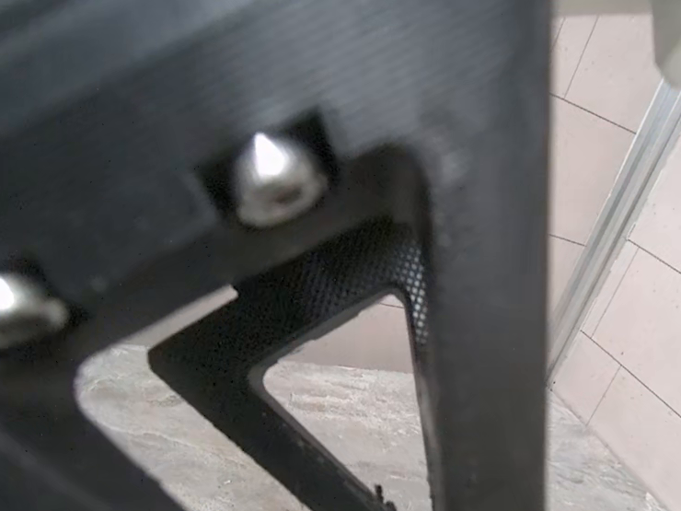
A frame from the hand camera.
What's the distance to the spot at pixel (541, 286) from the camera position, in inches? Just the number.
2.0
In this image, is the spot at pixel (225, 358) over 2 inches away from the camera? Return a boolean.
true
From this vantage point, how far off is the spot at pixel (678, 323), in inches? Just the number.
26.2
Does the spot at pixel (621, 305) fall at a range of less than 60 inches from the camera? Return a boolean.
true
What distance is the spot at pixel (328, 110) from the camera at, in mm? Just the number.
48
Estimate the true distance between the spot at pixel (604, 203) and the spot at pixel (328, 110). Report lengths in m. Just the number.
0.779
